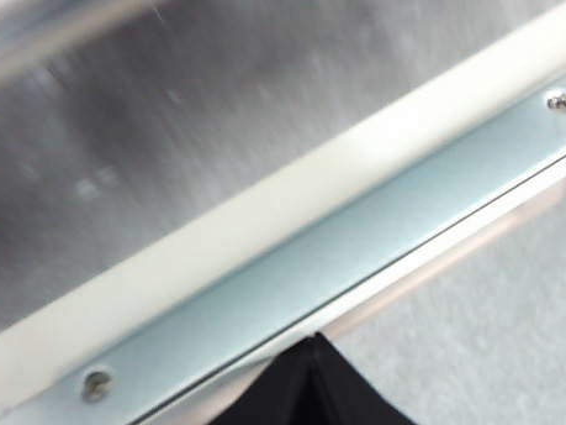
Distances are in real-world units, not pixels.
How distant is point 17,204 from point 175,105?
0.260ft

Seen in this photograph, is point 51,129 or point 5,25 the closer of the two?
point 5,25

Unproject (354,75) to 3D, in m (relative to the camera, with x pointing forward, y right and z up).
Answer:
(0.259, 0.033, 0.062)

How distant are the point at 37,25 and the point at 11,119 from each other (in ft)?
0.140

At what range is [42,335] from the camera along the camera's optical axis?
0.138m

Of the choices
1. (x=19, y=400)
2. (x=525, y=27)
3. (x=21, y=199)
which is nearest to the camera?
(x=19, y=400)

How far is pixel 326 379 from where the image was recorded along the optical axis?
0.102 m

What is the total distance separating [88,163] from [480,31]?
0.617ft

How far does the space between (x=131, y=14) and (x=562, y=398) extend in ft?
0.878

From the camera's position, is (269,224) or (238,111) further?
(238,111)

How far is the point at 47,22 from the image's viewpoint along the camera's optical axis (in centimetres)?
23.0

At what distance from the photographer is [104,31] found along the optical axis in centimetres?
24.9

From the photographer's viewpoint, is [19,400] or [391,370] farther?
[391,370]

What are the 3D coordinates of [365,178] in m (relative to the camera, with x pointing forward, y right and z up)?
(0.138, 0.020, 0.008)

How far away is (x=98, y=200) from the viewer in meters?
0.249

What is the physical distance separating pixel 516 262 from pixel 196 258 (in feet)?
0.601

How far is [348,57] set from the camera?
0.259 meters

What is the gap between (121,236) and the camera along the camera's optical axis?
9.81 inches

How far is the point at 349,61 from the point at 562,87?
0.137 m

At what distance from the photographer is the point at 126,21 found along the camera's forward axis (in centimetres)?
24.9

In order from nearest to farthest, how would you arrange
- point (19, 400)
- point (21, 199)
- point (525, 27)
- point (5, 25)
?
point (19, 400), point (525, 27), point (5, 25), point (21, 199)

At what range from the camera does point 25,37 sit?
229mm

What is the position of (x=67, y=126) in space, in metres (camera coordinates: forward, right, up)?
(0.248, -0.092, 0.037)
